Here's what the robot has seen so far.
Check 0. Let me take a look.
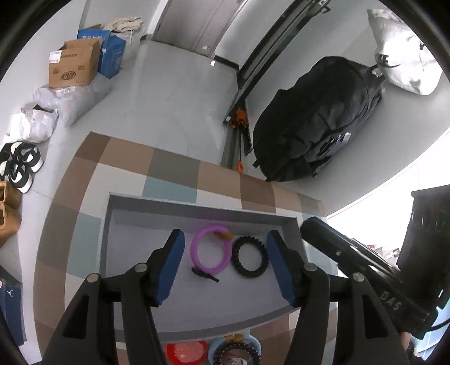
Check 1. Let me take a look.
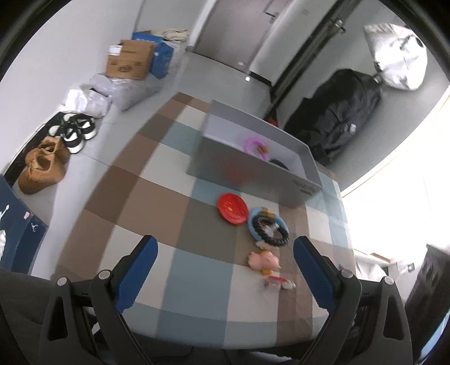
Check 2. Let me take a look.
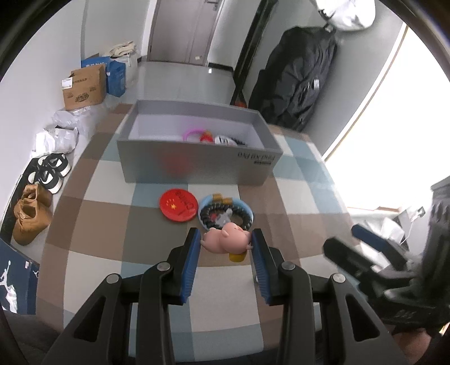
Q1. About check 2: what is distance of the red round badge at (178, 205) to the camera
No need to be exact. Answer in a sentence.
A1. Along the camera's viewing axis, the red round badge at (178, 205) is 18 cm out.

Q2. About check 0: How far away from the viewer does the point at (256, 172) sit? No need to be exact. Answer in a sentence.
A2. The camera sees the point at (256, 172) at a depth of 81 cm.

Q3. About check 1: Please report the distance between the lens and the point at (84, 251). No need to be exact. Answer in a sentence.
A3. The camera sees the point at (84, 251) at a depth of 11 cm.

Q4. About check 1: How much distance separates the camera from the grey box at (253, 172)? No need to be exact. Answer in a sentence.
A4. The estimated depth of the grey box at (253, 172) from the camera is 20 cm.

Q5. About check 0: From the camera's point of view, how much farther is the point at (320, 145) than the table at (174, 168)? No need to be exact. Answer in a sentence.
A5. How much farther the point at (320, 145) is than the table at (174, 168) from the camera: 16 cm.

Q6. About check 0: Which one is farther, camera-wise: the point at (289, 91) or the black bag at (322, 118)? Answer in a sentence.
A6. Of the point at (289, 91) and the black bag at (322, 118), the one sitting further away is the point at (289, 91).

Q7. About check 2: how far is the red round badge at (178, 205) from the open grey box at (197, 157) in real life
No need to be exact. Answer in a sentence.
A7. The distance from the open grey box at (197, 157) to the red round badge at (178, 205) is 5 cm.

